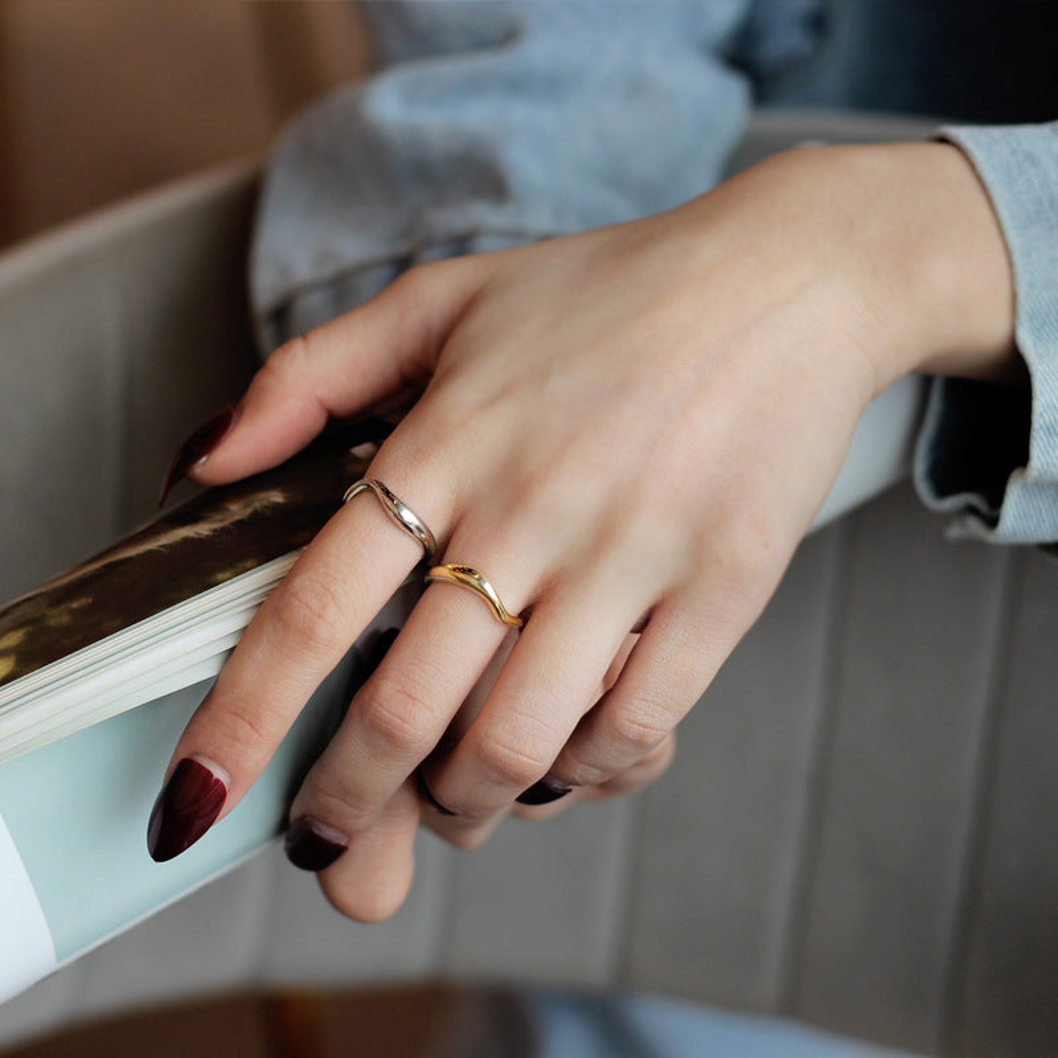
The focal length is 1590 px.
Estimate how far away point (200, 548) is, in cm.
28.8
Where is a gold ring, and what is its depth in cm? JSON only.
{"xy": [476, 587], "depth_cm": 28.3}
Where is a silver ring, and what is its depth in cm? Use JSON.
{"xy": [396, 513], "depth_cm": 28.8}
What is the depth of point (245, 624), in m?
0.287
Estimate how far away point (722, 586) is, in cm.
29.5
